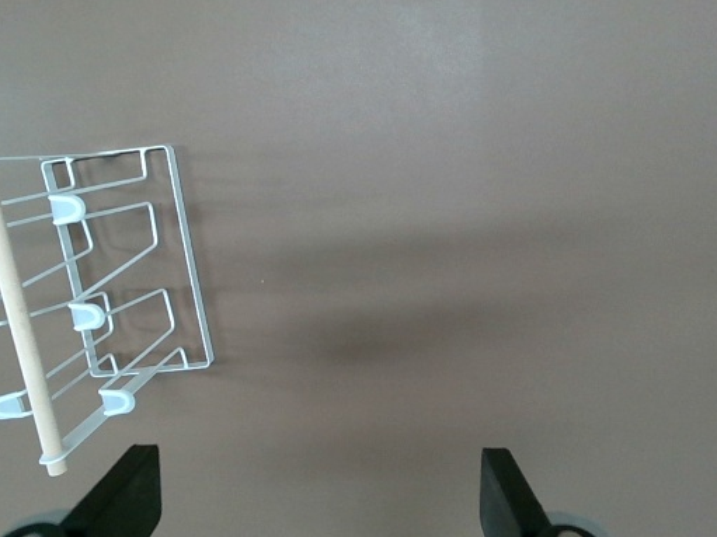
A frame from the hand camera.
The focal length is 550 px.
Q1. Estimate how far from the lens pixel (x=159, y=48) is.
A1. About 49.3 centimeters.

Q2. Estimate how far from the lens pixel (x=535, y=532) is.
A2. About 11.6 centimeters.

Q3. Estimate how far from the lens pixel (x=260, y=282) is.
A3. About 53.9 centimeters.

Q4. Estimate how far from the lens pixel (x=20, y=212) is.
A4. About 54.3 centimeters.

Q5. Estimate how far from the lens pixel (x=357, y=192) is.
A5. About 50.9 centimeters.

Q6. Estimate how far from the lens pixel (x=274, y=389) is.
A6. About 56.5 centimeters.

